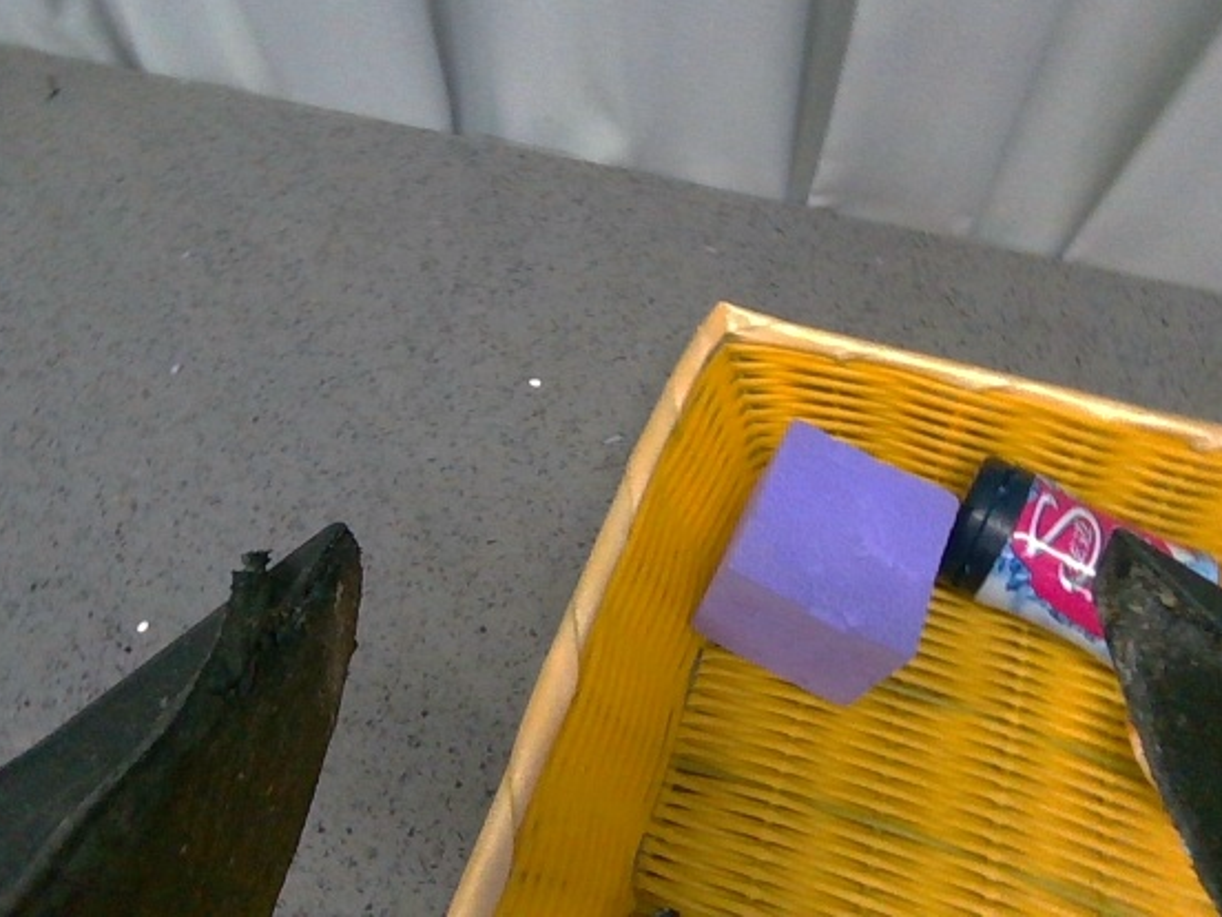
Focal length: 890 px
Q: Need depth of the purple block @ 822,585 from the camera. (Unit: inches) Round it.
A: ~10 inches
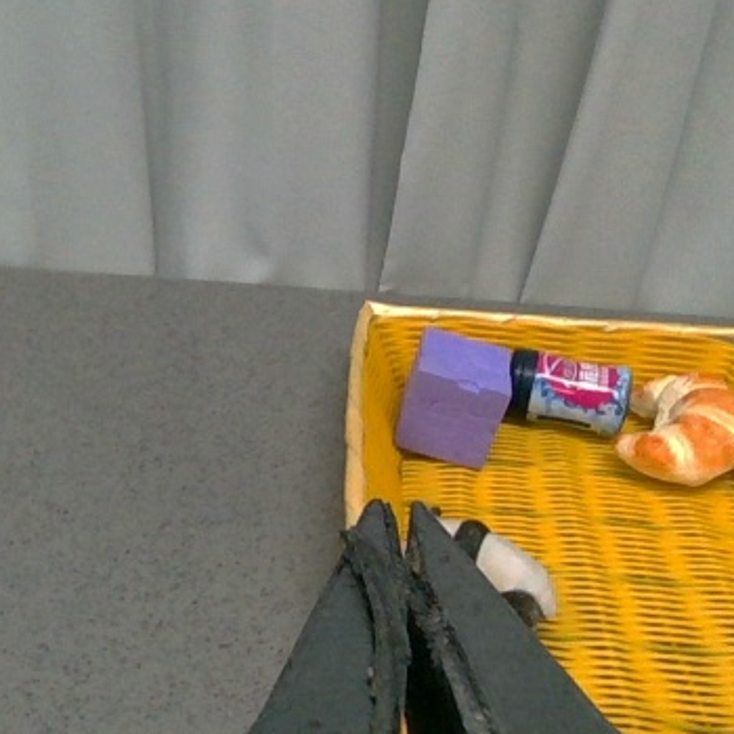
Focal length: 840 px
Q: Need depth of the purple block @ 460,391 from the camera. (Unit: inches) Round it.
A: ~20 inches
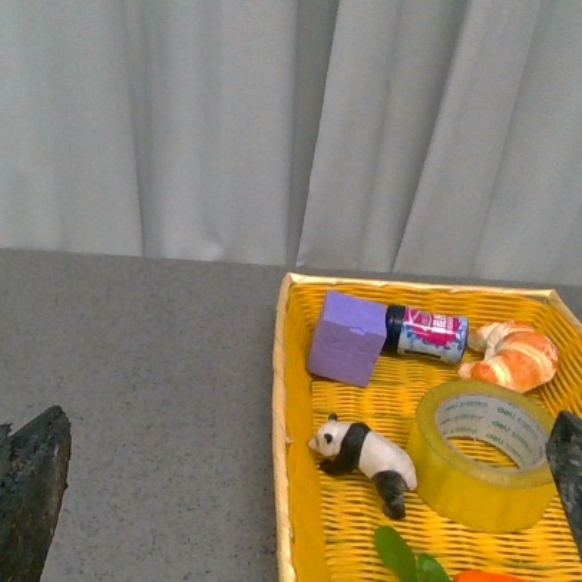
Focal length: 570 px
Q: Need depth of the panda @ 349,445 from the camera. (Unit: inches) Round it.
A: ~17 inches
